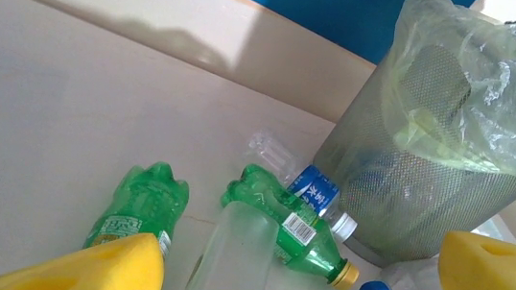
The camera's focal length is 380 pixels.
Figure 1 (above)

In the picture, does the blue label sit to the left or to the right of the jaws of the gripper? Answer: right
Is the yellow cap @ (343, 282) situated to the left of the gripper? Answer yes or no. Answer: No.
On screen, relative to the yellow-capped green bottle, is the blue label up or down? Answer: up
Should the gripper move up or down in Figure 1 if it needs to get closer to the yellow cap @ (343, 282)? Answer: down
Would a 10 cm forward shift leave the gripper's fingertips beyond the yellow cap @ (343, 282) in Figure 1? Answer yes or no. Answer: No.
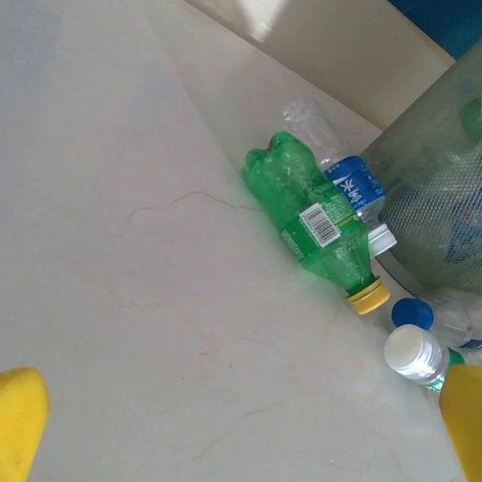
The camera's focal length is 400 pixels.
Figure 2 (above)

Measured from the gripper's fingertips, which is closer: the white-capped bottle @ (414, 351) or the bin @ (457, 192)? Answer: white-capped bottle
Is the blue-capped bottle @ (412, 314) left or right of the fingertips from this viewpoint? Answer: right
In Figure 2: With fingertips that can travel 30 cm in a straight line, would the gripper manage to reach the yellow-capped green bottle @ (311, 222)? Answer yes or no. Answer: Yes.
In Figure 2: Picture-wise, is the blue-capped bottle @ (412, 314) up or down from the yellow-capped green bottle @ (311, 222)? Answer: down
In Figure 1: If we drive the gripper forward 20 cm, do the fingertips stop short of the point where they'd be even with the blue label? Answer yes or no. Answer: Yes.
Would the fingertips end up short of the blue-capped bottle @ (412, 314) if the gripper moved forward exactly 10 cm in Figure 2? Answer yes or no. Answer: Yes.
